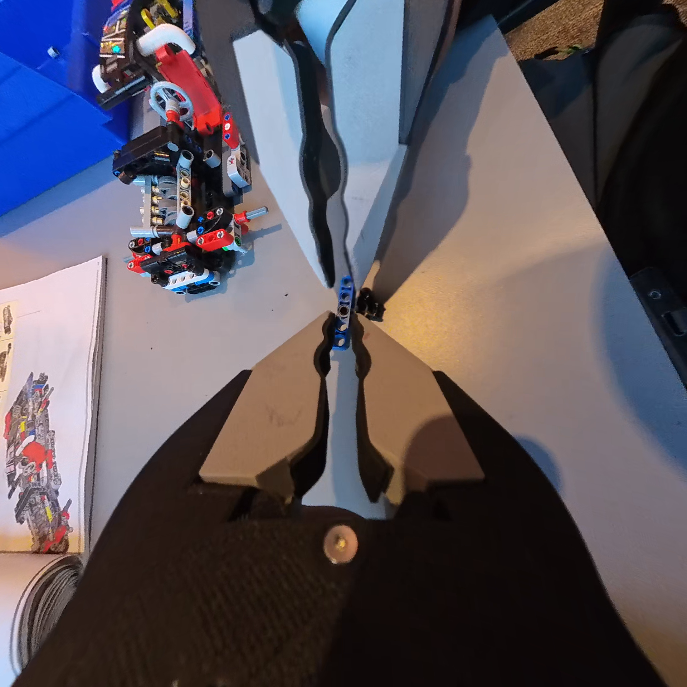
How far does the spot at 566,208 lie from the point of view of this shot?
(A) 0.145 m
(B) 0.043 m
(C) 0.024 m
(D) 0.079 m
A
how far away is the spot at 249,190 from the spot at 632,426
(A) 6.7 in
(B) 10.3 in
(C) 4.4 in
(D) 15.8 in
B
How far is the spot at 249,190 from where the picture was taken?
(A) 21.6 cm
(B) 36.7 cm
A
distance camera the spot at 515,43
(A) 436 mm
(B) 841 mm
B
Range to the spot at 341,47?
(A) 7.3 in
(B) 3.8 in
B
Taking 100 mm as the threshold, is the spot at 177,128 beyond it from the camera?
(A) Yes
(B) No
A
